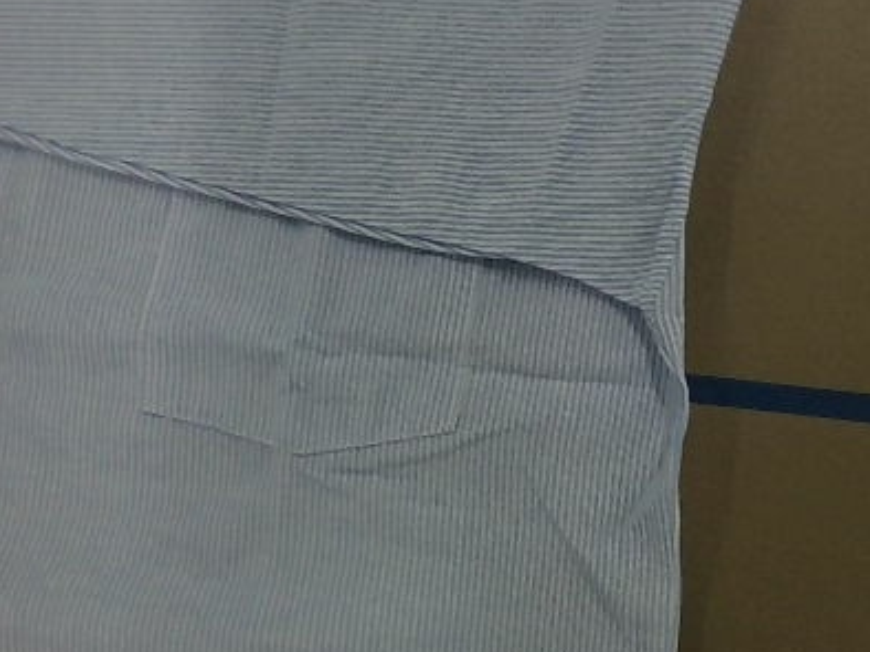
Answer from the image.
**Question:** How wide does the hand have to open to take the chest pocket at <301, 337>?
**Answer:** ~0.08 m.

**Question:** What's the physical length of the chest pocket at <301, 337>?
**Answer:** ~0.12 m.

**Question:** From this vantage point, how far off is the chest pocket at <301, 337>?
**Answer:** ~0.36 m.

